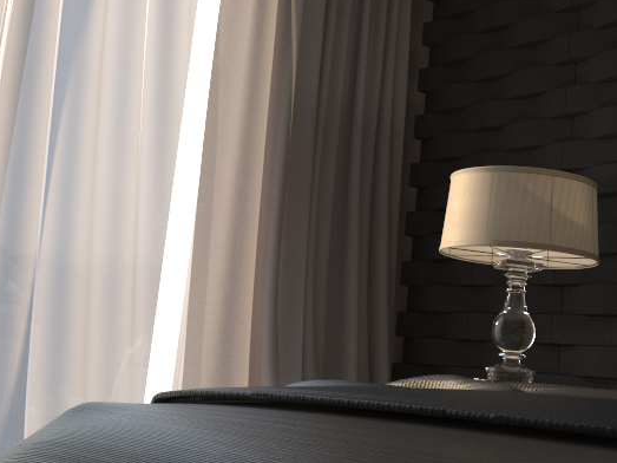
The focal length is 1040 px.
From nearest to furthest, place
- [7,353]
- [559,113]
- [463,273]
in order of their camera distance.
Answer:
[7,353] < [559,113] < [463,273]

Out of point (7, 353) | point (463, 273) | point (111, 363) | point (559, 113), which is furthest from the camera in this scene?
point (463, 273)

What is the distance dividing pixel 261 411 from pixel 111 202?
2.15 meters

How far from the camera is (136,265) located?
3448 mm

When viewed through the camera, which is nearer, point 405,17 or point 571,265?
point 571,265

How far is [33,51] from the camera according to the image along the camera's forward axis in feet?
10.3

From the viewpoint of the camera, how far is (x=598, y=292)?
10.8ft

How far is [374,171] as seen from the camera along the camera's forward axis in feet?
13.8

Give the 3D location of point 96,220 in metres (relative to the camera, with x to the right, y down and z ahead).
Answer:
(-0.66, -0.04, 3.33)

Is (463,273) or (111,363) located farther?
(463,273)

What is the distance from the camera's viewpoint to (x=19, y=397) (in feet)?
10.1

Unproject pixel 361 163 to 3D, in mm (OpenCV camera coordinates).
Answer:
(207, -264, 4025)

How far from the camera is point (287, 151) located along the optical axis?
3.74 m

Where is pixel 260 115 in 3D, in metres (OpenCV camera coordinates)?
(-0.17, -0.41, 3.71)

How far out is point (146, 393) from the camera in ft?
11.4

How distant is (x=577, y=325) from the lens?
338 cm

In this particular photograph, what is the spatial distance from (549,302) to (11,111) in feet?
6.04

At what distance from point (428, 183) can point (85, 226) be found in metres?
1.44

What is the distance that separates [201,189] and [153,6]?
2.09 ft

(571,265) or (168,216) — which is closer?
(571,265)

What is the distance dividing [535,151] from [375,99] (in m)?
0.78

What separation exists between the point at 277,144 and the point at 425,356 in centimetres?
97

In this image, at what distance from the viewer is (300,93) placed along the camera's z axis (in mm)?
3892
